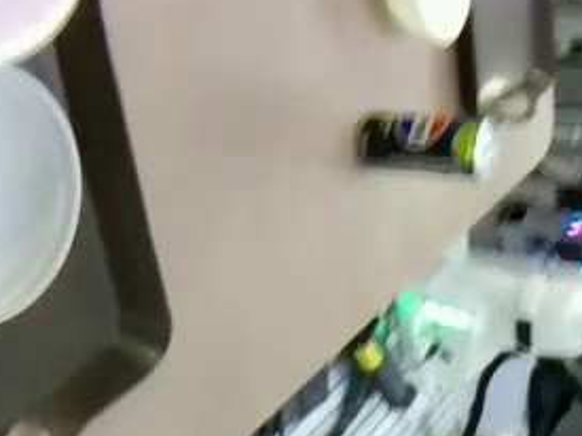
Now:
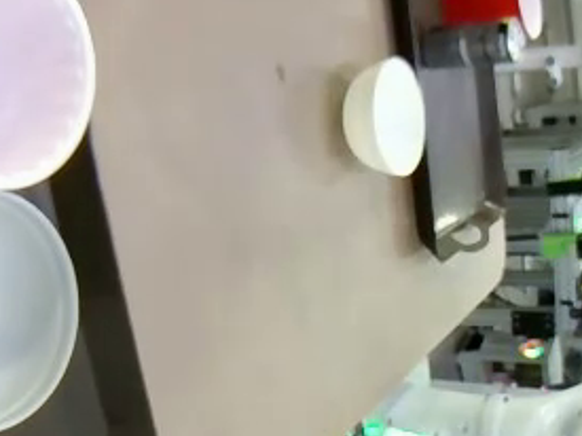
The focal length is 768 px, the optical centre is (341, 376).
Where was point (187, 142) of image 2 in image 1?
[210, 6]
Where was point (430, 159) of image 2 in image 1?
[476, 24]
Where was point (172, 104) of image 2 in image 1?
out of view
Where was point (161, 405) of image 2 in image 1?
[180, 285]
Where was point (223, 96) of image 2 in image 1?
out of view
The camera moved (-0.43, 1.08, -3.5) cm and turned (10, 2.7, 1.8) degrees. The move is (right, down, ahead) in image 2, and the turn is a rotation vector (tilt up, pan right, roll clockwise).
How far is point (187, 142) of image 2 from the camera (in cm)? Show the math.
In image 1: (210, 6)
Lens distortion: too large to triangulate
Depth by eye ~ 53.9 cm
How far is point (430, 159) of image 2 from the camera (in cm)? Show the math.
In image 1: (476, 24)
Lens distortion: too large to triangulate
Depth by eye ~ 89.2 cm
